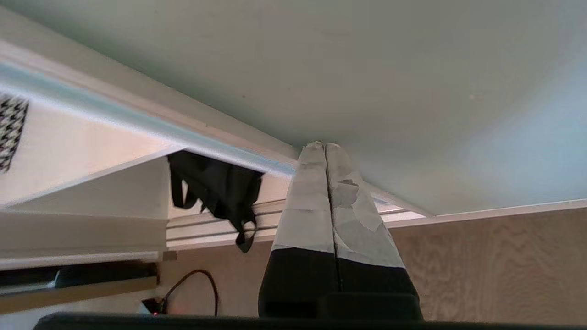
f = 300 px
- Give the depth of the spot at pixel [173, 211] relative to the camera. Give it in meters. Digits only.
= 1.048
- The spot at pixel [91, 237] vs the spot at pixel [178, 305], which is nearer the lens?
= spot at pixel [91, 237]
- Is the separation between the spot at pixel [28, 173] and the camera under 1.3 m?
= yes
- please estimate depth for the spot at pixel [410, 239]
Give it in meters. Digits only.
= 0.732
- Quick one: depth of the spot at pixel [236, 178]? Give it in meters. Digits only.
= 0.823
